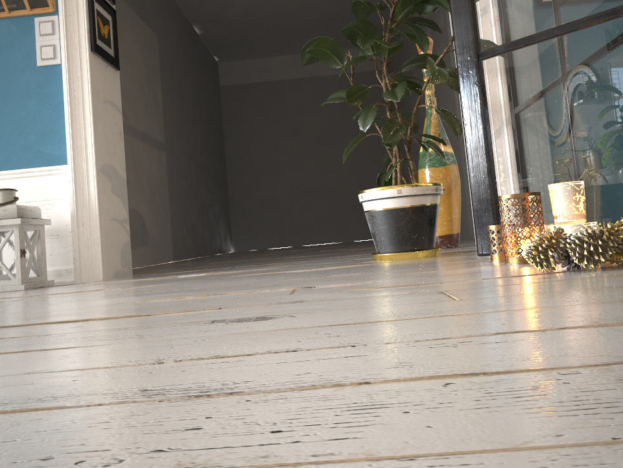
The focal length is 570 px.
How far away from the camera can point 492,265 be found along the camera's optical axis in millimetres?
1555

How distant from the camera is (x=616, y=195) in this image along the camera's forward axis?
158 cm

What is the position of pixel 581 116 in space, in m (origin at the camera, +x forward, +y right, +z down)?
(1.63, 0.77, -0.34)

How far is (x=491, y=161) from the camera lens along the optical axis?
184 centimetres

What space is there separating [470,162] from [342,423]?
1.62 metres

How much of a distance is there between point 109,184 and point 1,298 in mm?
1058

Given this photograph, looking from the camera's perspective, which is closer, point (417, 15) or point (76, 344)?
point (76, 344)

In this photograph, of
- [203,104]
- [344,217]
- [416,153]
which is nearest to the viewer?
[416,153]

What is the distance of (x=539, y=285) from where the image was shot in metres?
1.03

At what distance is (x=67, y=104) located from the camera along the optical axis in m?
2.86

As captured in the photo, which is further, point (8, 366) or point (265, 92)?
point (265, 92)

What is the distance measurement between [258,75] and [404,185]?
7153 millimetres

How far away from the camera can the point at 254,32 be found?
7.76 metres

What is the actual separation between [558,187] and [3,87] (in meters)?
2.77

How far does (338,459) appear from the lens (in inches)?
12.8

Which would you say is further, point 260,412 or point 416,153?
point 416,153

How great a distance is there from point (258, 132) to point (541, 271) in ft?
26.0

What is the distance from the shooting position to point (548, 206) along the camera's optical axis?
1.72 m

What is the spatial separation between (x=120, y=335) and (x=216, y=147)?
762 centimetres

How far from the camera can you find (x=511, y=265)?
151 centimetres

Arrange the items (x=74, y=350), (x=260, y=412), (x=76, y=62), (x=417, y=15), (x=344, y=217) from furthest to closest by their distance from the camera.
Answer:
1. (x=344, y=217)
2. (x=417, y=15)
3. (x=76, y=62)
4. (x=74, y=350)
5. (x=260, y=412)

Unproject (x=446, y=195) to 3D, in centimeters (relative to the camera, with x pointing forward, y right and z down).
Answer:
(291, 68, -20)

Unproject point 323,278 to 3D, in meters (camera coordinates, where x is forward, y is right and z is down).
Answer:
(1.67, 0.03, 0.13)
